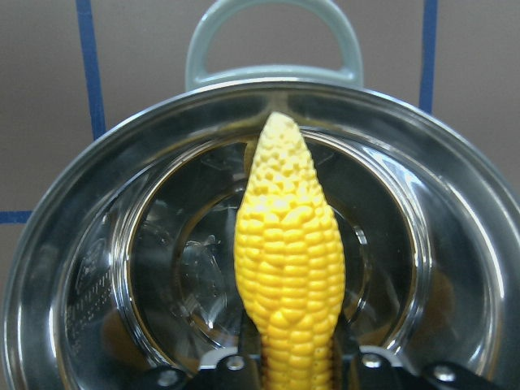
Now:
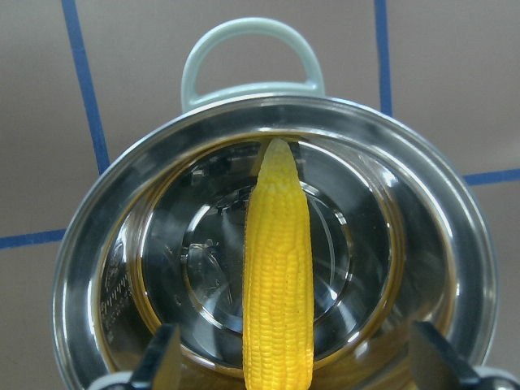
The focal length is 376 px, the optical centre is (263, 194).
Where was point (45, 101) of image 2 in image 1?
[43, 67]
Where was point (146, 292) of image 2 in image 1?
[131, 294]
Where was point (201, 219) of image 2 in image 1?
[203, 216]
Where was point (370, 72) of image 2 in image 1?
[410, 72]
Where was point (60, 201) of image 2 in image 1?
[49, 180]
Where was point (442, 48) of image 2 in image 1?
[496, 52]
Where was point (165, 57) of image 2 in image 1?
[180, 30]
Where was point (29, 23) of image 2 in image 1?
out of view
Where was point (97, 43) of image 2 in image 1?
[105, 7]
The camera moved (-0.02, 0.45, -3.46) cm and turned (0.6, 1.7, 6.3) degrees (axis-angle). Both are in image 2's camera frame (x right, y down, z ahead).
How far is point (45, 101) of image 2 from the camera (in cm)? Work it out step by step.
Match in image 1: (43, 67)
Lens distortion: small
Without the rotation = (43, 67) rotated by (-0.6, -1.7, -6.3) degrees = (16, 95)
Disparity in x = 16 − 45 = -29 px
Pixels from centre = 16 − 263 = -247 px
Depth = (focal length × move right − pixels from centre × move ahead) / disparity = (376 × (-0.02) − (-247) × (-3.46)) / (-29) = (-7.52 − 854.62) / (-29) = -862.14 / (-29) = 29.7 cm
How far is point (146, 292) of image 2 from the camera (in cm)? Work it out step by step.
Match in image 1: (131, 294)
Lens distortion: small
Without the rotation = (131, 294) rotated by (-0.6, -1.7, -6.3) degrees = (130, 314)
Disparity in y = 314 − 292 = 22 px
Pixels from centre = 314 − 194 = 120 px
Depth = (focal length × move down − pixels from centre × move ahead) / disparity = (376 × 0.45 − 120 × (-3.46)) / 22 = (169.2 − (-415.2)) / 22 = 584.4 / 22 = 26.6 cm
